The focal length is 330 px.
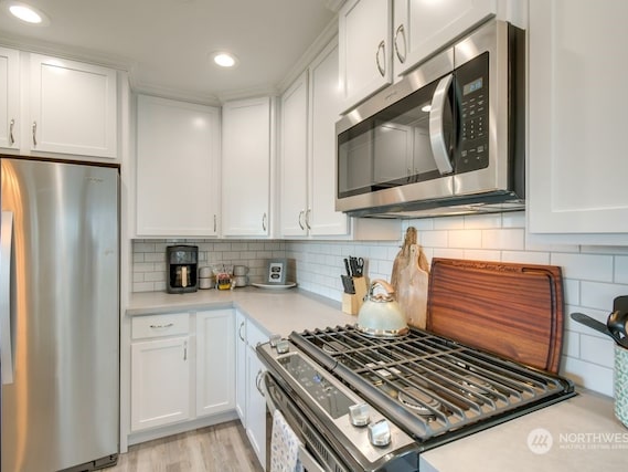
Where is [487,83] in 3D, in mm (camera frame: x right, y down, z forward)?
(425, -375, 821)

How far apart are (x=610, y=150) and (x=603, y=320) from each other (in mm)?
544

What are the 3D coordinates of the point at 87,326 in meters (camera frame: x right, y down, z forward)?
(-1.25, 0.50, 1.76)

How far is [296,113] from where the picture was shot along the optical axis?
84.0 inches

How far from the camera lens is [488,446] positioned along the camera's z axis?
0.69 m

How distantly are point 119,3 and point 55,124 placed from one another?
801 mm

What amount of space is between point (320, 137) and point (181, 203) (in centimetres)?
123

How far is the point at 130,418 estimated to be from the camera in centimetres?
200

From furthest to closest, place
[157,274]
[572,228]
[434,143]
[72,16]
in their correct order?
1. [157,274]
2. [72,16]
3. [434,143]
4. [572,228]

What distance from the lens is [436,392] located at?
2.97ft

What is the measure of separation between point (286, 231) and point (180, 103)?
4.17 ft

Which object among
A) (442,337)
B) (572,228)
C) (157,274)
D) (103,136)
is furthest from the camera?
(157,274)

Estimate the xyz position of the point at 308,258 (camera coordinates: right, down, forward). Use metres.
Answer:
(-0.05, 0.18, 2.63)

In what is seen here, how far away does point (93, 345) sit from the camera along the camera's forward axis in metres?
1.78

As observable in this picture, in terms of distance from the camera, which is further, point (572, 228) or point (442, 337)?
point (442, 337)

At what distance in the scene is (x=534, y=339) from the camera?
105cm

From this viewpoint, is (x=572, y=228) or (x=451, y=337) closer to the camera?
(x=572, y=228)

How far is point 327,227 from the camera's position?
1746 millimetres

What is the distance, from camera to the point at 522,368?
1012 mm

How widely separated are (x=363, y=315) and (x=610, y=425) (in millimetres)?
766

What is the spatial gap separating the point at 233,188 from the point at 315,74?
1.04 m

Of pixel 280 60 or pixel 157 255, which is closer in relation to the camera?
pixel 280 60

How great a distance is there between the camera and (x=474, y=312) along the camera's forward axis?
1.24 metres
